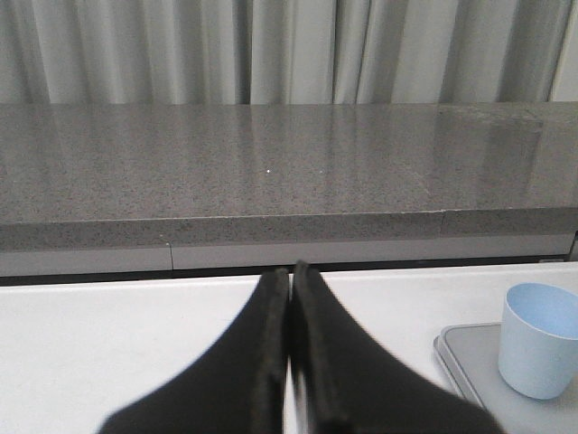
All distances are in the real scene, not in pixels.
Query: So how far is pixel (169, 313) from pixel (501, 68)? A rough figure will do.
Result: 105 centimeters.
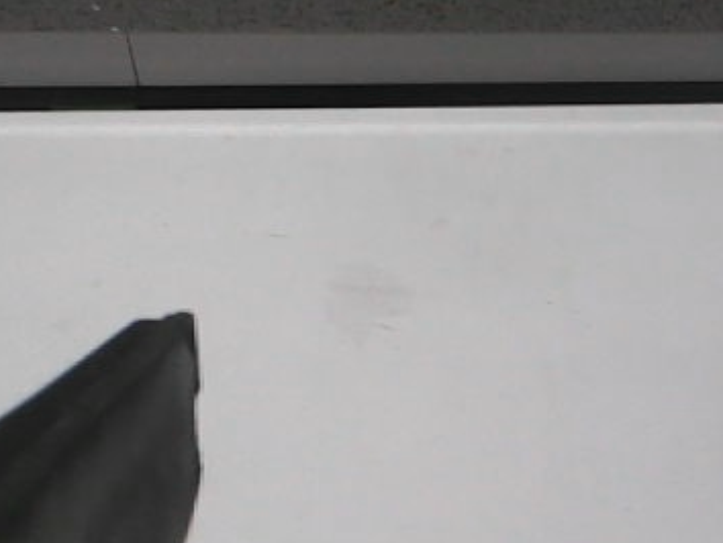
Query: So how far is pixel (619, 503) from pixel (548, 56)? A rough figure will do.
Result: 24 centimeters.
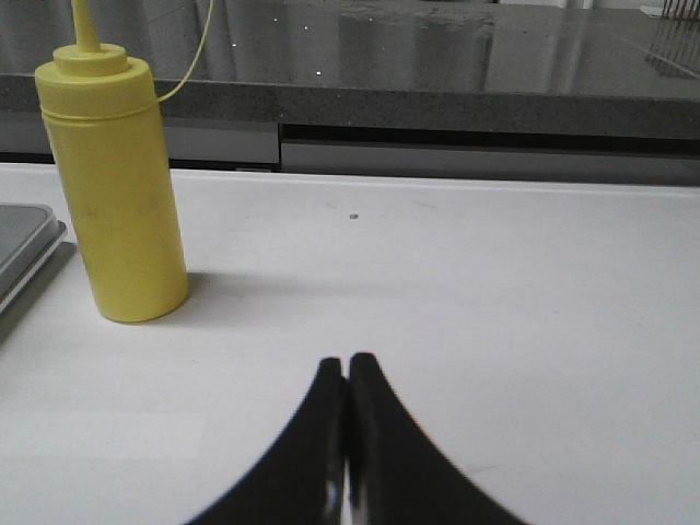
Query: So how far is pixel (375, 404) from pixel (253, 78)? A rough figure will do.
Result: 50 centimeters.
